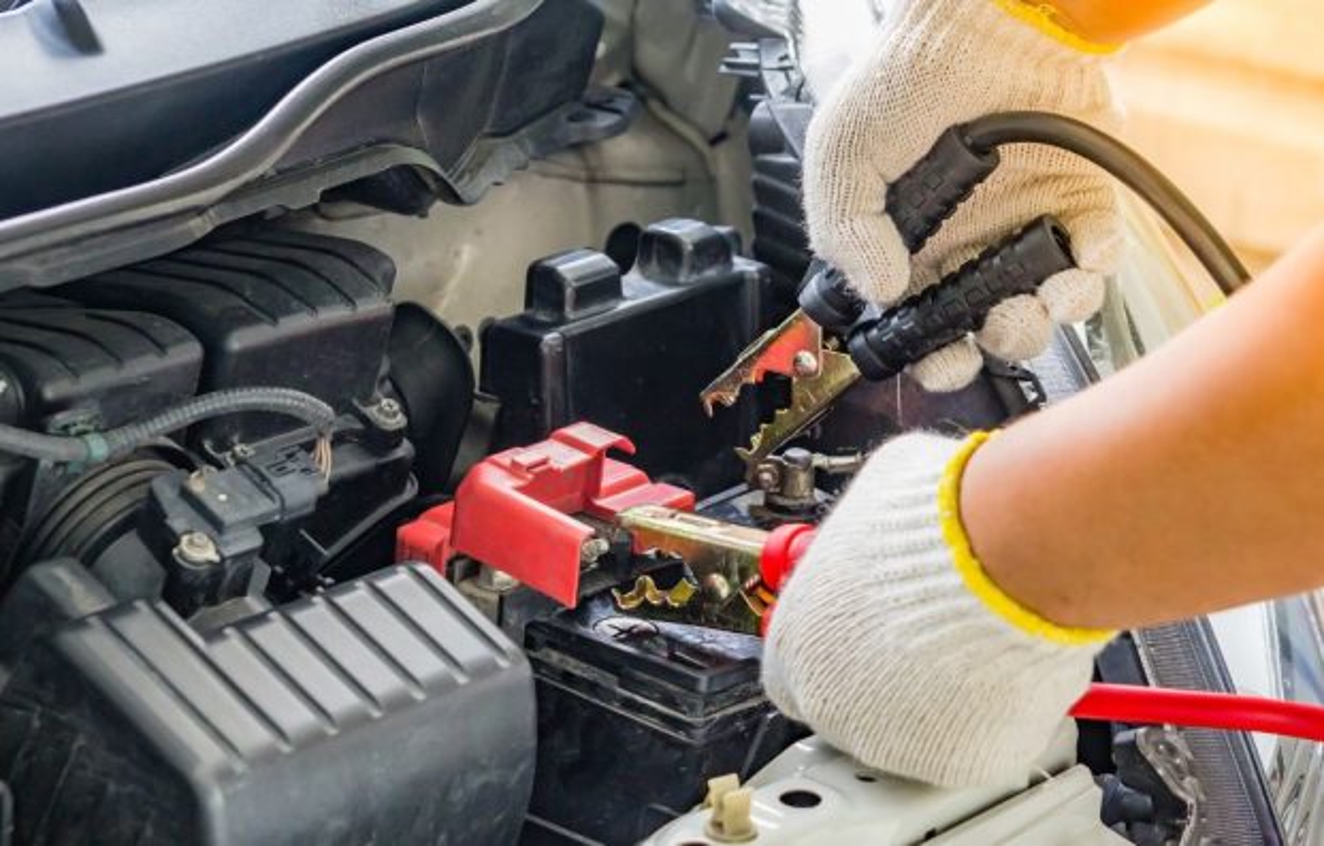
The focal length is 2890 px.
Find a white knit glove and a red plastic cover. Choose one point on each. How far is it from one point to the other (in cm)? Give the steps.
White knit glove: pixel (917, 636), depth ≈ 102.6 cm
Red plastic cover: pixel (538, 510), depth ≈ 123.9 cm
Offset across the image ≈ 14.9 cm
Depth offset = 123.9 - 102.6 = 21.3 cm
Straight-line distance = sqrt(offset across the image^2 + depth offset^2) = sqrt(14.9^2 + 21.3^2) = 26.0 cm
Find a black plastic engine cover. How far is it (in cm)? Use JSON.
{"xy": [269, 316], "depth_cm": 124.3}
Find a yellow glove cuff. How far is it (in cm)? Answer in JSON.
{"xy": [977, 570], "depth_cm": 99.5}
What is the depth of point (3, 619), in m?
1.141
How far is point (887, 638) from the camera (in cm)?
103.7
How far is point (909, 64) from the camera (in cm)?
124.8
